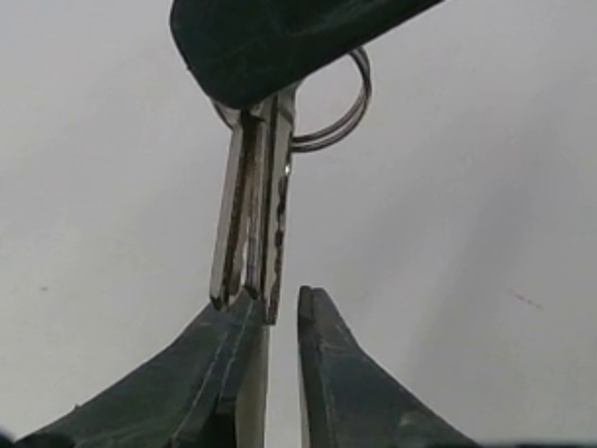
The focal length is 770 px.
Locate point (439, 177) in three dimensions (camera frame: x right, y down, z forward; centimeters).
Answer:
(6.7, -2.2, 36.3)

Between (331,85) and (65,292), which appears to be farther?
(331,85)

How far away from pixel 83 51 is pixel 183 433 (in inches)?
15.05

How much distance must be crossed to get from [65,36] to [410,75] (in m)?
0.20

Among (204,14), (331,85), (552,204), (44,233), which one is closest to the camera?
(204,14)

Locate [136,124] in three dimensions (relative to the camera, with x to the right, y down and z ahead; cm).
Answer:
(-8.0, -5.0, 38.0)

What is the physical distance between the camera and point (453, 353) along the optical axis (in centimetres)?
29.0

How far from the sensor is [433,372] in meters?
0.28

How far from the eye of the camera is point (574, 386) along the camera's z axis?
0.925 ft

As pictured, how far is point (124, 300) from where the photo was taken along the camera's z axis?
30.0cm

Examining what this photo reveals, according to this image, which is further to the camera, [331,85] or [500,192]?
[331,85]

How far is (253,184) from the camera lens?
11.9 cm

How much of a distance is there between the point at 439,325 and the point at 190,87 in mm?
190

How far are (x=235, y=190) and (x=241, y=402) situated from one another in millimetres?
33

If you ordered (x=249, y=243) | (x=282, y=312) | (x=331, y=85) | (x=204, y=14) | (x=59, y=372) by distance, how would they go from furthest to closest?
(x=331, y=85)
(x=282, y=312)
(x=59, y=372)
(x=249, y=243)
(x=204, y=14)

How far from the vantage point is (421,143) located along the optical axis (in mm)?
381

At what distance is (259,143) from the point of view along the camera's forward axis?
0.386ft

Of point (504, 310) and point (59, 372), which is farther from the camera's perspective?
point (504, 310)

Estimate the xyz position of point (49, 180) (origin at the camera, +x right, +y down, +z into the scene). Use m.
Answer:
(-0.112, -0.020, 0.347)

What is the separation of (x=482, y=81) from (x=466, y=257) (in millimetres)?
139

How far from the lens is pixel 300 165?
363 millimetres

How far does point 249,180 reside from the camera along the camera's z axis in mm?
119

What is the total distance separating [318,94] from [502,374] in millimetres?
185
